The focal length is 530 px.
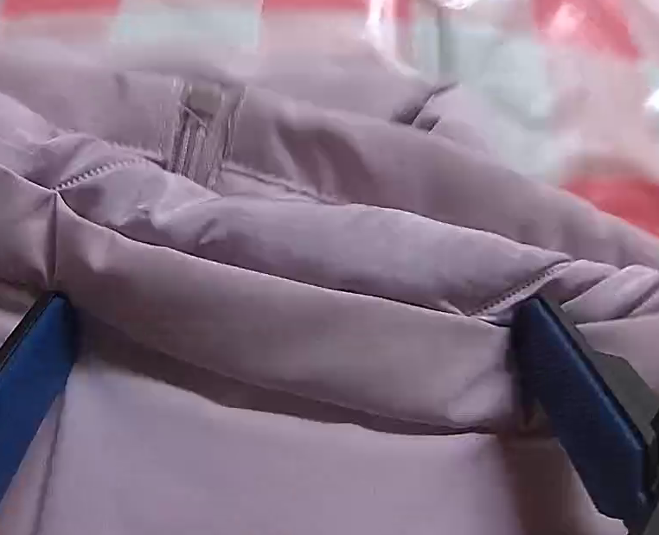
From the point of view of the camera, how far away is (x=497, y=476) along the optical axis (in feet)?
0.366

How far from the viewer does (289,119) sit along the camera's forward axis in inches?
5.04

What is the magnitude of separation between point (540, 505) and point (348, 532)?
4.4 centimetres

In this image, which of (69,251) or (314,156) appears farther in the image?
(314,156)

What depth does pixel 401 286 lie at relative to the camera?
0.114 metres

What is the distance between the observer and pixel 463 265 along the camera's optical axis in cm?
11.5

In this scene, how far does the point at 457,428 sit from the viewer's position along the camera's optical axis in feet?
0.373

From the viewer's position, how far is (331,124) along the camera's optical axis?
0.418ft

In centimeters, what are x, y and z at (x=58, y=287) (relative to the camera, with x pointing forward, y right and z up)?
(10.8, -5.9, -0.7)

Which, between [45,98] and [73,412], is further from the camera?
[45,98]

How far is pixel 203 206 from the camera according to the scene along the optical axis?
0.113 meters

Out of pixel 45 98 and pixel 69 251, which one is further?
pixel 45 98

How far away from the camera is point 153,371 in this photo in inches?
4.49

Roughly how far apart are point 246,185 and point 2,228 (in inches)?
2.36

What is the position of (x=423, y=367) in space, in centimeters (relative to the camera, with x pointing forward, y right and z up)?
(11.1, 2.0, -2.2)

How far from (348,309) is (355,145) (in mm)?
41

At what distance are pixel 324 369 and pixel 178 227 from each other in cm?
4.3

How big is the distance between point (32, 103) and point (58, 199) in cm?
4.2

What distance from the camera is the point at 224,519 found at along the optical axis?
0.334 feet

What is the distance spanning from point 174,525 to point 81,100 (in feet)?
0.359

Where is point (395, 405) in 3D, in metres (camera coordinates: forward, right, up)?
(0.111, 0.014, -0.030)
